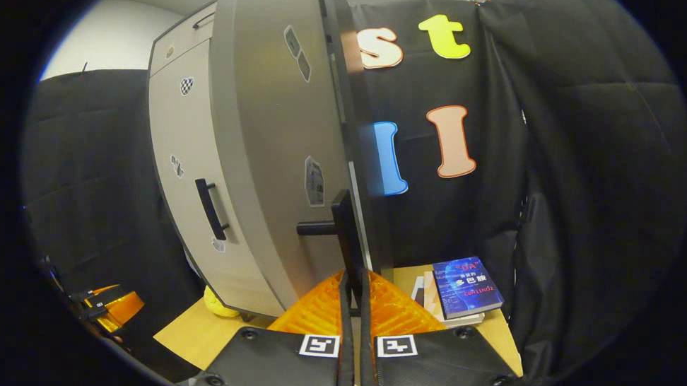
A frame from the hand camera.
I want to know how far the spot at (459,201) is from the camera. Report lengths in centimetres. Tell me briefly.
It's 78.9 centimetres away.

what is distance between the spot at (470,275) and the spot at (483,271)
Report lengths in centimetres. Tell me briefly.
roughly 4.8 centimetres

what is distance of the spot at (470,275) to the camera
Report lengths in centimetres. Tell me briefly.
55.1 centimetres, roughly.

Quick one: the spot at (511,273) nearer the lens than the spot at (485,314)?
no

Between the spot at (318,331) and the spot at (483,271), which is further from where the shot was taken? Tell me briefly.
The spot at (483,271), I'd say.

